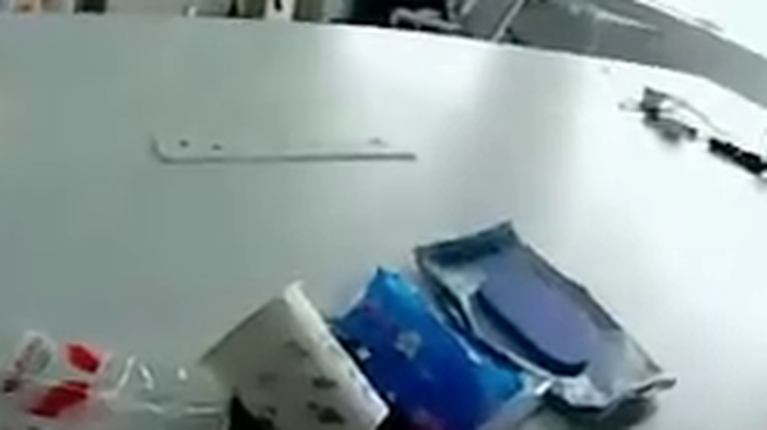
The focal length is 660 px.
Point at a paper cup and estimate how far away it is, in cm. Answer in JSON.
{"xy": [294, 378], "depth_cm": 30.5}
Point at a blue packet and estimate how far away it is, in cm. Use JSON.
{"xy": [453, 394], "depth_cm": 37.3}
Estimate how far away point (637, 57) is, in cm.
242.9
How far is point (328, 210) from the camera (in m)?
0.599
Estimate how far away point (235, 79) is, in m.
0.886
